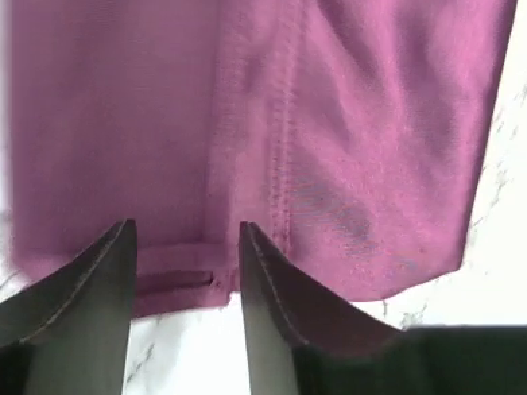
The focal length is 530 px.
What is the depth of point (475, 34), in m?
0.185
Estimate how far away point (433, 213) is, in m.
0.204
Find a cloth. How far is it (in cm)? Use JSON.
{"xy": [260, 26], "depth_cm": 16.5}
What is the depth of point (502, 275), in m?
0.219
